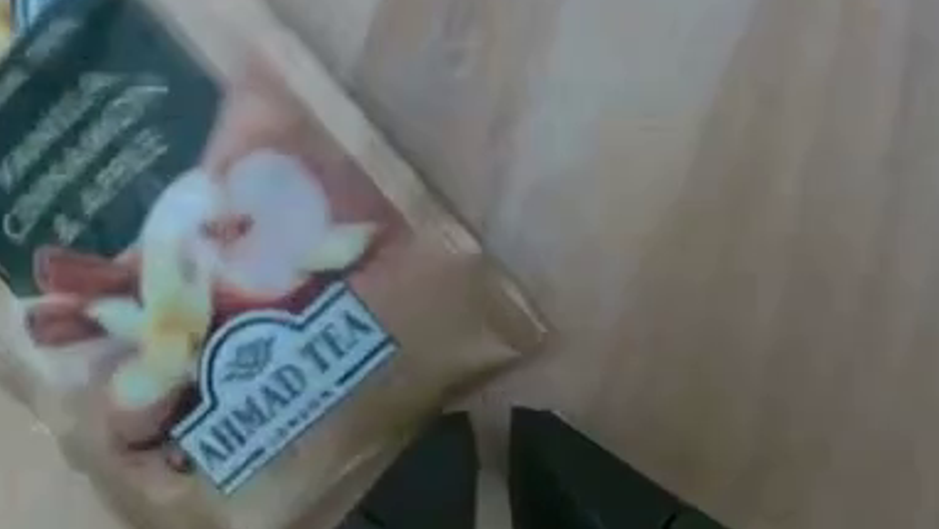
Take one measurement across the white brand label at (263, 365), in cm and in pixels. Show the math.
True size ≈ 1.8 cm
Edge pixels: (229, 325), (313, 425)
Apparent size = √((313 - 229)² + (425 - 325)²) = 131 px
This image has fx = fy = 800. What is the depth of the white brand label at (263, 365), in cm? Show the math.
Distance from the camera = focal length · true size / apparent size = 800 · 1.8 / 131 = 11.0 cm
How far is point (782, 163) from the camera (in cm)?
9.8
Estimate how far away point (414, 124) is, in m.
0.11
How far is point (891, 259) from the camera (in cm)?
9.6
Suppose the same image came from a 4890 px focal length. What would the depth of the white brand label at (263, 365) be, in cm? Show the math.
Distance from the camera = focal length · true size / apparent size = 4890 · 1.8 / 131 = 67.2 cm
